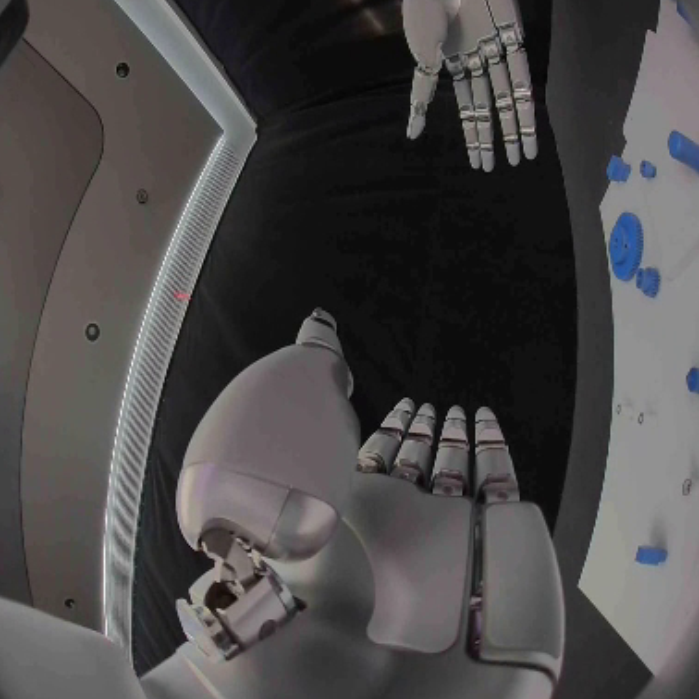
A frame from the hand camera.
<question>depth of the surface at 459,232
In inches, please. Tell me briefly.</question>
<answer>The depth of the surface at 459,232 is 28.4 in.</answer>
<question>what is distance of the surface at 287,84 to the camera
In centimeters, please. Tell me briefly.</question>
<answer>The estimated depth of the surface at 287,84 from the camera is 102.2 cm.</answer>
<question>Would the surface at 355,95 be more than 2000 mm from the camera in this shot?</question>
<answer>no</answer>
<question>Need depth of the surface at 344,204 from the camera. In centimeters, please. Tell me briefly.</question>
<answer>In camera coordinates, the surface at 344,204 has a depth of 92.3 cm.</answer>
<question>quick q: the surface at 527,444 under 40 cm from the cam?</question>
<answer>no</answer>
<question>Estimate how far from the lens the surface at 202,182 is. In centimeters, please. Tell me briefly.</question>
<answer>Along the camera's viewing axis, the surface at 202,182 is 113.7 cm out.</answer>
